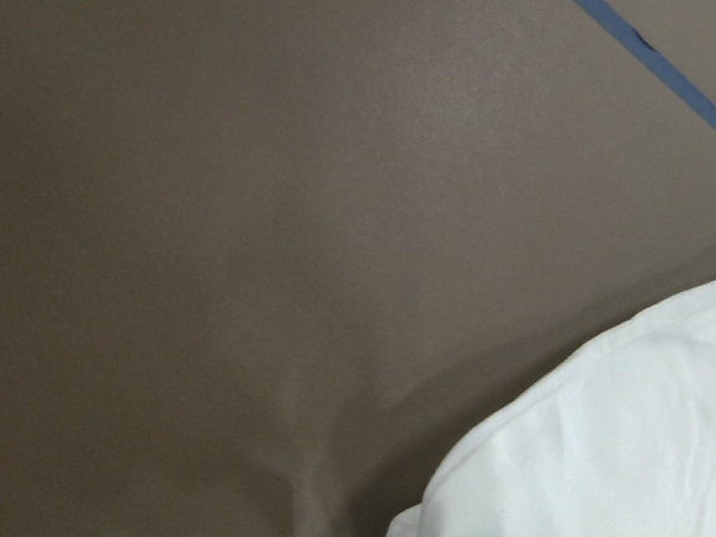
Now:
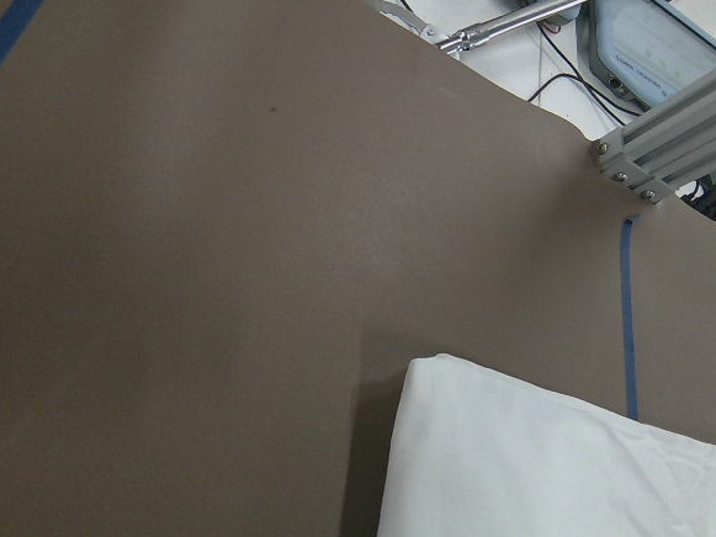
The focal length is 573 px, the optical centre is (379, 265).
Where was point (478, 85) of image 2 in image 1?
out of view
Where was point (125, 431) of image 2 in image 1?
out of view
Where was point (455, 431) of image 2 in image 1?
out of view
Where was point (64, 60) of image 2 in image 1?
out of view
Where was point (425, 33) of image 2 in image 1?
out of view
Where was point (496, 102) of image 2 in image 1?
out of view
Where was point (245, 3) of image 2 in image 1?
out of view
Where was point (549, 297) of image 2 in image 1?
out of view
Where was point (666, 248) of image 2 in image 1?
out of view
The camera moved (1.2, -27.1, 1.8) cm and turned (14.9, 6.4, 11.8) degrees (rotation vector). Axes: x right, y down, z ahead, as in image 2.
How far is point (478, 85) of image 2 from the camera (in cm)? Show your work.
In image 1: out of view, so can't triangulate
Depth by eye: about 41.0 cm
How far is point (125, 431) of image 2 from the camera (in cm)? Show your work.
In image 1: out of view, so can't triangulate
Depth by eye: about 22.1 cm
